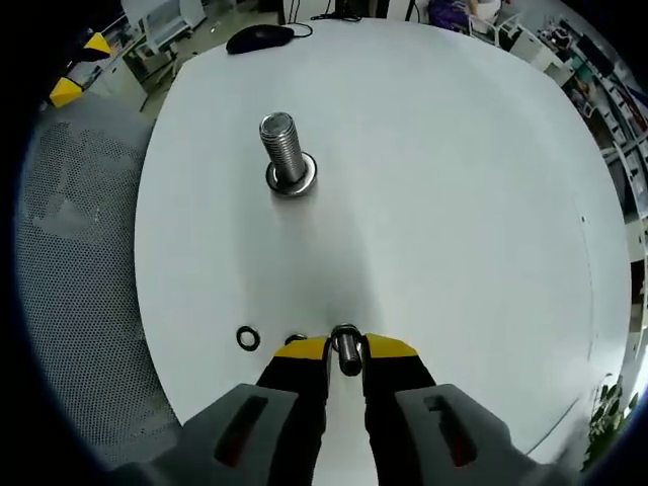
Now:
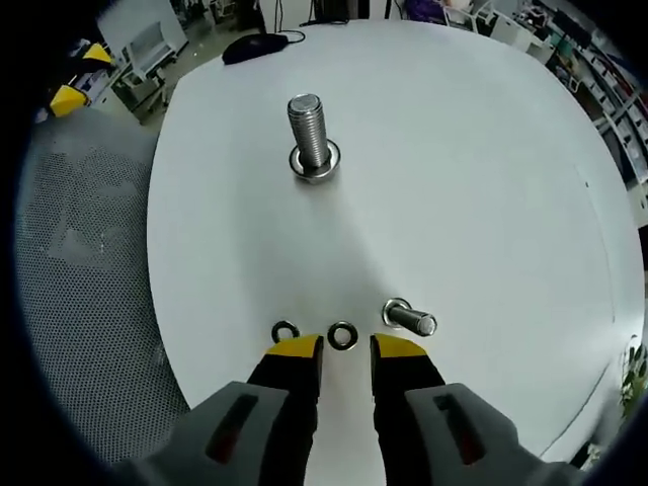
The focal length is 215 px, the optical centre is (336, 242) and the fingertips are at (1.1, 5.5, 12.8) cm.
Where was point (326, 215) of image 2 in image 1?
[300, 227]
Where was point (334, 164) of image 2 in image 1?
[310, 180]
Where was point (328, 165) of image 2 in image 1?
[303, 181]
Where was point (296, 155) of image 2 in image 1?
[272, 170]
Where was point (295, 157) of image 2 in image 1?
[271, 172]
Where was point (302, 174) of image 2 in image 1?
[276, 189]
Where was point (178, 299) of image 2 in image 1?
[160, 292]
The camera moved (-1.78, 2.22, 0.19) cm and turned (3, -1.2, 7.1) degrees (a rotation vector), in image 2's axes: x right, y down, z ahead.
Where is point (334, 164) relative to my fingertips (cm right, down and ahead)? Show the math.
Same point in image 1: (310, 180)
Lens distortion: too large to triangulate
Depth ≈ 14.0 cm
Right of the camera ≈ -0.1 cm
Down from the camera ≈ -5.4 cm
From the fingertips = (right, down, depth) - fingertips = (-0.1, -5.4, 14.0) - (1.1, 5.5, 12.8) = (-1.2, -10.9, 1.2) cm
Between the fingers? no
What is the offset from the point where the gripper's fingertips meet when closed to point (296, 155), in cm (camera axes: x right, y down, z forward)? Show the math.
Same point in image 1: (272, 170)
Lens distortion: small
With the camera's turn undone = (272, 170) rotated by (-3, 1.2, -7.1) degrees = (270, 191)
Shift in y = 191 - 155 = 36 px
Pixels from centre = 191 - 242 = -51 px
Depth = (focal length × move down - pixels from centre × move ahead) / shift = (215 × 2.22 - (-51) × 0.19) / 36 = (477.3 - (-9.69)) / 36 = 486.99 / 36 = 13.5 cm
Right of the camera ≈ -2.7 cm
Down from the camera ≈ -5.9 cm
From the fingertips = (right, down, depth) - fingertips = (-2.7, -5.9, 13.5) - (1.1, 5.5, 12.8) = (-3.8, -11.4, 0.7) cm
Between the fingers? no
